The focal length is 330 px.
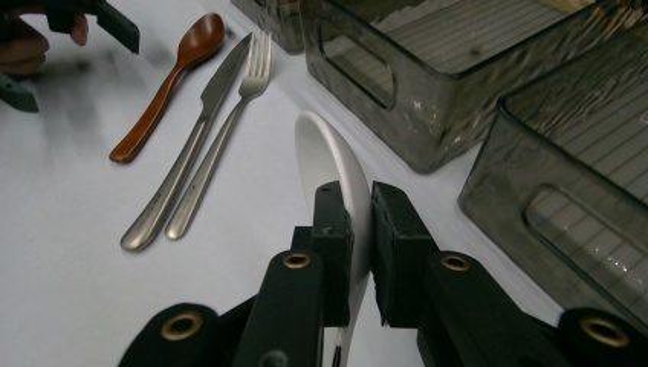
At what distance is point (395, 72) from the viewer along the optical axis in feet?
0.59

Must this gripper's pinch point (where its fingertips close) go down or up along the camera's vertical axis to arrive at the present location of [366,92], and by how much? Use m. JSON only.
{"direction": "up", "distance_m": 0.069}

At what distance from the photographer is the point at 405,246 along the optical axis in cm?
7.3

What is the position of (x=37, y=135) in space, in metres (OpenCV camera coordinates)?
(-0.238, -0.041, 0.274)

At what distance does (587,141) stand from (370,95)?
0.15 meters

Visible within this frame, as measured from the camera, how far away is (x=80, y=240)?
20.9 cm

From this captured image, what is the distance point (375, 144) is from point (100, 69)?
285 mm

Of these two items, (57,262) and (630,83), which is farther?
(630,83)

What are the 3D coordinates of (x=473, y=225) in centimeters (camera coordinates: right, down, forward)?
(8.7, 2.4, 19.1)

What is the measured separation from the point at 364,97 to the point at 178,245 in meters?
0.15

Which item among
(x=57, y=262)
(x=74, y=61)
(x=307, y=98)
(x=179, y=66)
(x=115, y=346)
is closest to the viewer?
(x=115, y=346)

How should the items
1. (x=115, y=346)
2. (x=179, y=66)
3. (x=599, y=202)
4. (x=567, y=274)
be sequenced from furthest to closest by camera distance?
(x=179, y=66), (x=115, y=346), (x=567, y=274), (x=599, y=202)

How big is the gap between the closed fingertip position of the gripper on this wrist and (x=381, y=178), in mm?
109

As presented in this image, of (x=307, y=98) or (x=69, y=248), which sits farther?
(x=307, y=98)

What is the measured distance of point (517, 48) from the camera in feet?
0.54

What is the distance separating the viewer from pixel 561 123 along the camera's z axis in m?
0.21

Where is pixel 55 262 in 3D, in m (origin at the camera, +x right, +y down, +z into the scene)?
(-0.163, 0.048, 0.201)

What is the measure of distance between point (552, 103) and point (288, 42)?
0.22 metres

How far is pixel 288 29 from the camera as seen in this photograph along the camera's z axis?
29.0 cm

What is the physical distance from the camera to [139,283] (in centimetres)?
18.8

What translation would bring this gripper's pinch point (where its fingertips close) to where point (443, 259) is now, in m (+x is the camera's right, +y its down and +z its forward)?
(0.016, 0.007, -0.043)

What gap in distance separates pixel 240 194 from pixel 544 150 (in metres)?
0.17

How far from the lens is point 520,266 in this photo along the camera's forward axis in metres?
0.17

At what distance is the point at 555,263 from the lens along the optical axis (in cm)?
14.9

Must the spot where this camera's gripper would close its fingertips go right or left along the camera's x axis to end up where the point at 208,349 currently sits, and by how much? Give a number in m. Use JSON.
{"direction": "left", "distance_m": 0.027}

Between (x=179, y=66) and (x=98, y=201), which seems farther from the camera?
(x=179, y=66)
